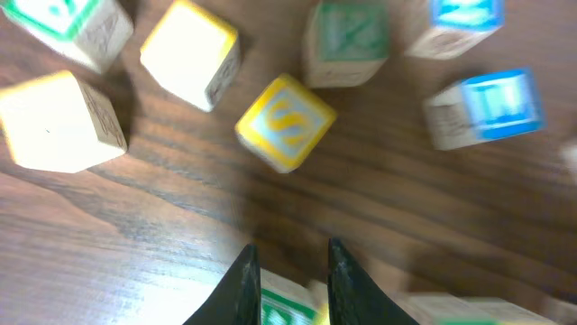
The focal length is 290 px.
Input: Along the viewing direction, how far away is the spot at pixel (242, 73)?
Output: About 15.5 cm
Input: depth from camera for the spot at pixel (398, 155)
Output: About 15.9 cm
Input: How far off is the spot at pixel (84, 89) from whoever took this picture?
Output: About 11.9 cm
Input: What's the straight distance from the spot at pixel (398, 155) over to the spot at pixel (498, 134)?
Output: About 4.6 cm
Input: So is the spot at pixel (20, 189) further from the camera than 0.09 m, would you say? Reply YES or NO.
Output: YES
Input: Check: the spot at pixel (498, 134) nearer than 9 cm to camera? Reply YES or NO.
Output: NO
